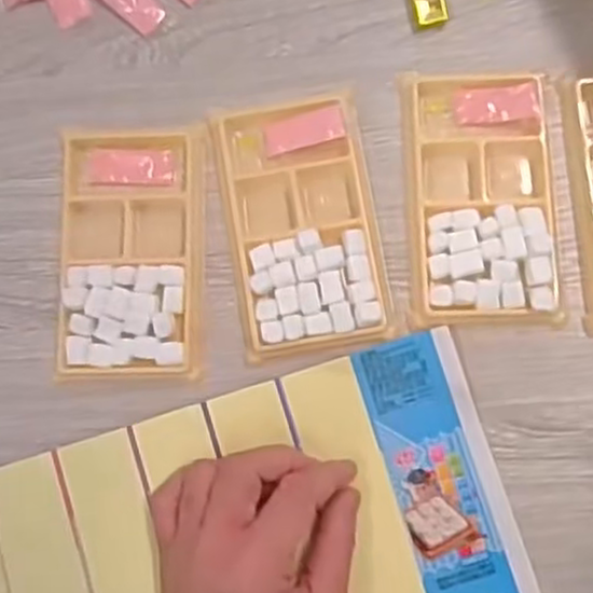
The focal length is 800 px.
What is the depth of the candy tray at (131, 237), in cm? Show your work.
Edge pixels: (136, 130), (129, 377)
Real span ≈ 12.8 cm
Apparent span = √((136 - 129)² + (377 - 130)²) = 247 px
Depth = focal length × real span / apparent span = 800 × 12.8 / 247 = 41.5 cm
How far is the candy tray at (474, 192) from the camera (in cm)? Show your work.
Edge pixels: (476, 74), (489, 322)
Real span ≈ 12.8 cm
Apparent span = √((489 - 476)² + (322 - 74)²) = 248 px
Depth = focal length × real span / apparent span = 800 × 12.8 / 248 = 41.3 cm
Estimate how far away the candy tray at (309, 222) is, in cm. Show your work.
Edge pixels: (283, 103), (323, 351)
Real span ≈ 13.0 cm
Apparent span = √((323 - 283)² + (351 - 103)²) = 251 px
Depth = focal length × real span / apparent span = 800 × 13.0 / 251 = 41.4 cm
